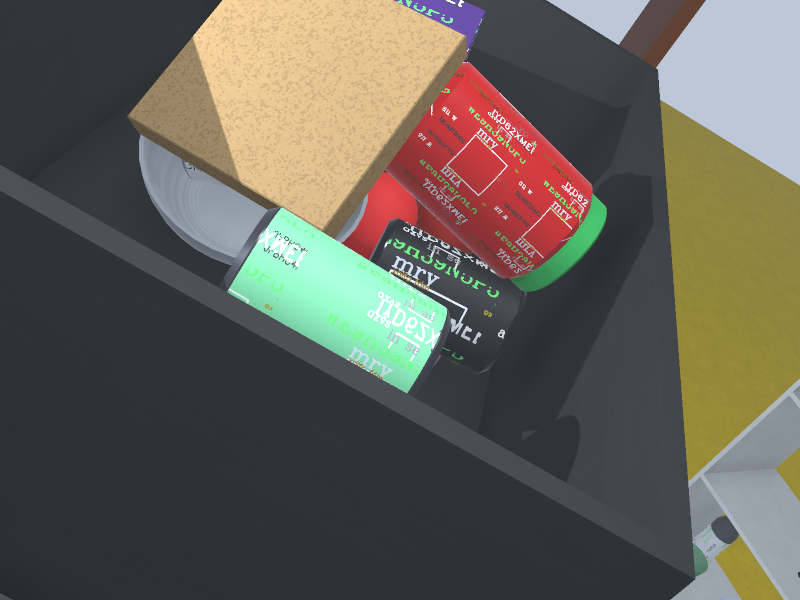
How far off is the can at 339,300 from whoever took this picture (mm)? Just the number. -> 451
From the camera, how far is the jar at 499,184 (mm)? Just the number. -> 582
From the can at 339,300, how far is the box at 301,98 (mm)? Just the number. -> 129
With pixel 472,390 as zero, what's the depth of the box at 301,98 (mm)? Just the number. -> -227
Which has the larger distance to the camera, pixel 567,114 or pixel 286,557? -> pixel 567,114
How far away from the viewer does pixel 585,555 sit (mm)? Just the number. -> 355
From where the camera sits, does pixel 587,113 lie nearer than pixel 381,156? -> no
